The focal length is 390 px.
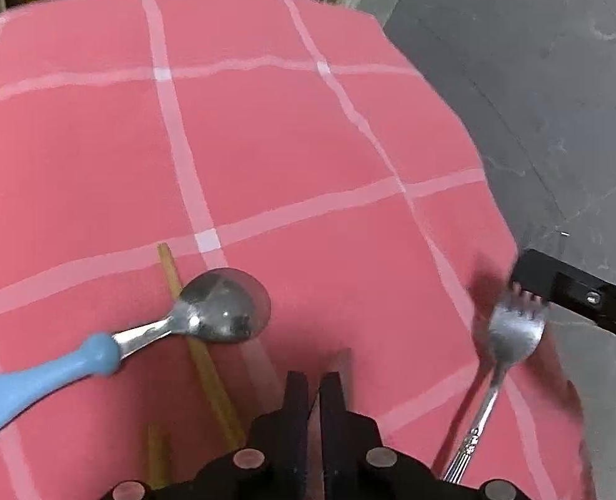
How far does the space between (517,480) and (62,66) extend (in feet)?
1.054

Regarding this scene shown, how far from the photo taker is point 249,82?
203 millimetres

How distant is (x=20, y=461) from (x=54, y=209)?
0.332ft

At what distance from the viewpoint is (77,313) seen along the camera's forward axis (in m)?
0.125

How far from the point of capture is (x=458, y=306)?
0.182 m

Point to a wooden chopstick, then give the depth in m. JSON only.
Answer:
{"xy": [199, 350], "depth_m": 0.137}

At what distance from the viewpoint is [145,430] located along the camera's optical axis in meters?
0.118

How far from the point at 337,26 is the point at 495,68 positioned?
45.0 centimetres

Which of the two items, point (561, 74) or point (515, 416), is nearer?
point (515, 416)

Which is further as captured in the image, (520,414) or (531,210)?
(531,210)

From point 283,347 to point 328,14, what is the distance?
10.51 inches

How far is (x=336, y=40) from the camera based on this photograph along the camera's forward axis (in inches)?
10.10

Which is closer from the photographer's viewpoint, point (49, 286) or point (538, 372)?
point (49, 286)

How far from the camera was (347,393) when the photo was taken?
147mm

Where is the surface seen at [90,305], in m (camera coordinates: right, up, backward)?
(-0.083, -0.019, -0.128)

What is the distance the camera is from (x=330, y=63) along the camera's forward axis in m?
0.238

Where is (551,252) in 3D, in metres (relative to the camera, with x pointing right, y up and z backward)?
(0.414, 0.005, -0.561)

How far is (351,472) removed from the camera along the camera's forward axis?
7.3 centimetres
